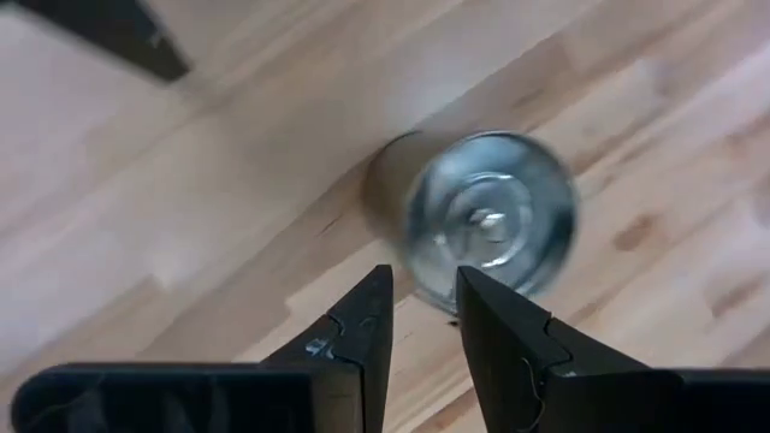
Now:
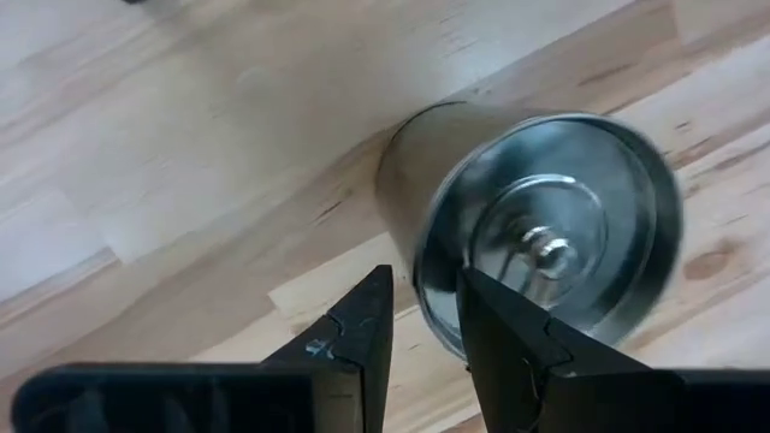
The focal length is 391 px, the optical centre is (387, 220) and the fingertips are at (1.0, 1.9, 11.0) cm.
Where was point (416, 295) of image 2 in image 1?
[410, 281]
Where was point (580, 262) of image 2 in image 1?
[516, 233]
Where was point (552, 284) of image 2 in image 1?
[497, 245]
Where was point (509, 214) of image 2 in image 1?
[462, 205]
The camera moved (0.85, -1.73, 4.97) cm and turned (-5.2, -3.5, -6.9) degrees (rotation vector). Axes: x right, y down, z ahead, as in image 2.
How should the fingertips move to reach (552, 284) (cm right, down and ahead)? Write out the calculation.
Same point in image 1: (497, 245)
Lens distortion: small
Corrected for the turn = (497, 245) rotated by (5.2, 3.5, 6.9) degrees = (521, 224)
Parallax in y = 224 − 284 = -60 px
Pixels from centre = 224 − 220 = 4 px
Depth = (focal length × move down − pixels from centre × move ahead) ÷ parallax = (391 × (-1.73) − 4 × 4.97) ÷ (-60) = (-676.43 − 19.88) ÷ (-60) = -696.31 ÷ (-60) = 11.6 cm
Right of the camera = (x − centre x) × depth ÷ focal length = (552 − 387) × 11.6 ÷ 391 = 4.9 cm
Down from the camera = (y − centre y) × depth ÷ focal length = (284 − 220) × 11.6 ÷ 391 = 1.9 cm
Offset = (right, down, depth) − fingertips = (4.9, 1.9, 11.6) − (1.0, 1.9, 11.0) = (3.9, 0.0, 0.6) cm
Between the fingers? maybe
